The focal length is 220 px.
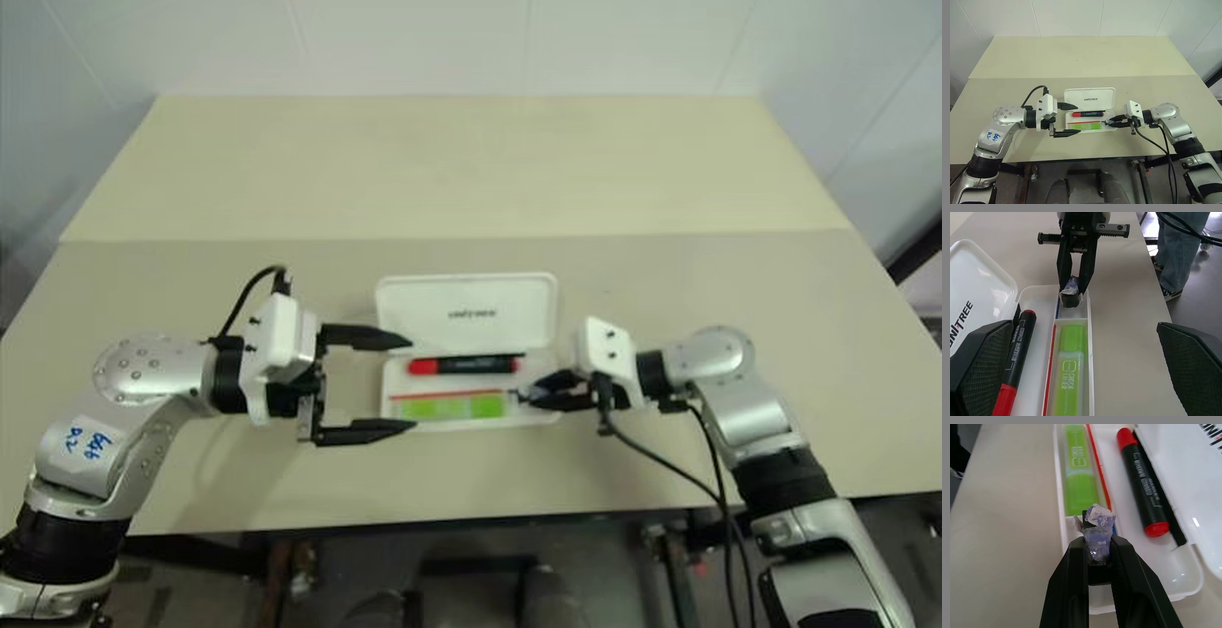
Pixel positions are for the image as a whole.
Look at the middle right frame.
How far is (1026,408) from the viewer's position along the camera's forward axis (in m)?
0.198

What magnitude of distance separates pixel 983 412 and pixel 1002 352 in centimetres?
2.5

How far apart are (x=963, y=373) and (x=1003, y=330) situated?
0.031m

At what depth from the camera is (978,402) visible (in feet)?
0.207

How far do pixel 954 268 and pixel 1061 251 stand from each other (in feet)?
0.394

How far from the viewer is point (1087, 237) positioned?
25.8 cm

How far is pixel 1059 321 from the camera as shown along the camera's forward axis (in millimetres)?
260

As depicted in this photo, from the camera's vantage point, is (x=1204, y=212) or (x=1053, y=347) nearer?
(x=1053, y=347)

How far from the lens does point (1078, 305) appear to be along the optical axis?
0.943 feet

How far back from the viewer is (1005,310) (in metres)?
0.247

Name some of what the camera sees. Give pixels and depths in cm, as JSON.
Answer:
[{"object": "red marker", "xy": [1014, 369], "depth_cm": 21.4}]

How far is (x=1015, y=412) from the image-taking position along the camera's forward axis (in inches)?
7.71

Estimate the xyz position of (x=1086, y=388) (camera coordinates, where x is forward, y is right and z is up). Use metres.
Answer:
(0.212, 0.000, -0.074)

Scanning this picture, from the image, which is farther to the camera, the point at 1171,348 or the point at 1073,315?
the point at 1073,315

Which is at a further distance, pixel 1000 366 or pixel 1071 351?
pixel 1071 351

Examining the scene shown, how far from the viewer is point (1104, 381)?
0.711 feet

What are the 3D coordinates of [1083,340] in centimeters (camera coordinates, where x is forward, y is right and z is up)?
(24.7, -0.4, -3.1)

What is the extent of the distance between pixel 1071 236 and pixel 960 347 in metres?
0.219
